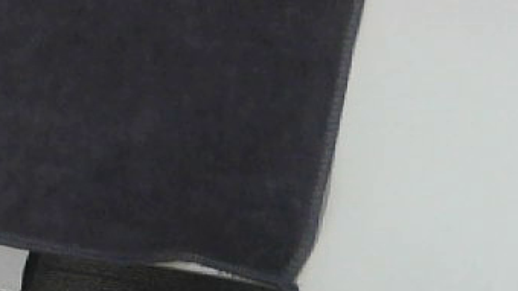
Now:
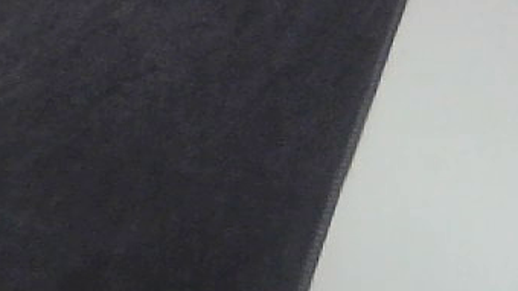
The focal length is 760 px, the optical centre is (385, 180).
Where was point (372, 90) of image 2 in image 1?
out of view
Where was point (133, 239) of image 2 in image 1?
[150, 126]
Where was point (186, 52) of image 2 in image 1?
out of view
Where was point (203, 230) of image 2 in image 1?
[218, 110]
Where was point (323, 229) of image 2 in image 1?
[339, 95]
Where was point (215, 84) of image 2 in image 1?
out of view
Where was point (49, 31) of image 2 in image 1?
out of view
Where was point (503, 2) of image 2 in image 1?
out of view
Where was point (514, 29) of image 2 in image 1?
out of view
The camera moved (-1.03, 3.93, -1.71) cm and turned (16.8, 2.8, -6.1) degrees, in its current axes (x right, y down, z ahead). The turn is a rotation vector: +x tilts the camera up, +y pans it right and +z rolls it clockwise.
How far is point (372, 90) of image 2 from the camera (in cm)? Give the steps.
Match in image 1: out of view, so can't triangulate
Depth by eye ≈ 42.6 cm
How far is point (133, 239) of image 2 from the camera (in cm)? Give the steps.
Match in image 1: (150, 126)
Lens distortion: small
Corrected for the turn = (150, 126) rotated by (-16.8, -2.8, 6.1) degrees = (99, 324)
Parallax in y = 324 - 239 = 85 px
Pixels from centre = 324 - 180 = 144 px
Depth = (focal length · move down - pixels from centre · move ahead) / parallax = (760 · 3.93 - 144 · (-1.71)) / 85 = (2986.8 - (-246.24)) / 85 = 3233.04 / 85 = 38.0 cm
